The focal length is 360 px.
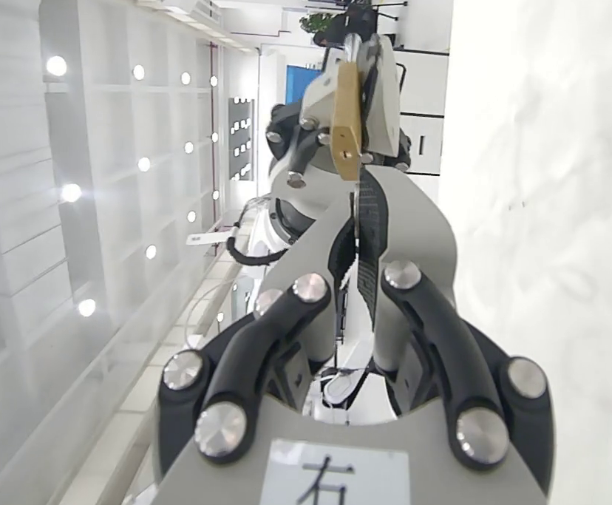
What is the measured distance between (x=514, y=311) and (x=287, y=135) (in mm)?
262

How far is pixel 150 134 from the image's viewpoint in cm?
529.6

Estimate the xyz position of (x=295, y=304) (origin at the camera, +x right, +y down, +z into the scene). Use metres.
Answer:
(-0.002, 0.012, 0.083)

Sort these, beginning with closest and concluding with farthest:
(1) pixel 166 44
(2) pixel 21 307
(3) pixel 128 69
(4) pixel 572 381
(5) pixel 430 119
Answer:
(4) pixel 572 381 → (5) pixel 430 119 → (2) pixel 21 307 → (3) pixel 128 69 → (1) pixel 166 44

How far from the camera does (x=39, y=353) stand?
13.580ft

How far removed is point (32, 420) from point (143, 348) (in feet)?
5.702

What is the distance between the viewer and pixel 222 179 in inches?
272.49

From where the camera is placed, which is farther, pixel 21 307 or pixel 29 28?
pixel 21 307

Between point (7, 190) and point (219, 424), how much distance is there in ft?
14.641

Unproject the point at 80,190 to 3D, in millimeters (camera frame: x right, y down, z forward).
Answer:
(-2677, -733, 4269)

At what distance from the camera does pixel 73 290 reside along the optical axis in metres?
4.486

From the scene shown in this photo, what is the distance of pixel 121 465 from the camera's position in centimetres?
473.5

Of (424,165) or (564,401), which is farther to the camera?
(424,165)

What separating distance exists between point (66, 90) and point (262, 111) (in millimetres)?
3412

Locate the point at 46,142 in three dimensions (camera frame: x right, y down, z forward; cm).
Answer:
(-275.0, -115.0, 370.5)

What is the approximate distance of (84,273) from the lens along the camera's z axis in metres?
4.578

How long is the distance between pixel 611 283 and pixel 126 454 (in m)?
5.737

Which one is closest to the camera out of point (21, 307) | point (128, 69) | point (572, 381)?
point (572, 381)

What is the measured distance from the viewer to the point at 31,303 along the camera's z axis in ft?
12.917

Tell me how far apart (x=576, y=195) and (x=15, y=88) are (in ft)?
14.889

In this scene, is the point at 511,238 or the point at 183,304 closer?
the point at 511,238

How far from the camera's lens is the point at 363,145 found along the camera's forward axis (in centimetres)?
16.0

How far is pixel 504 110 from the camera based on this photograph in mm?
302
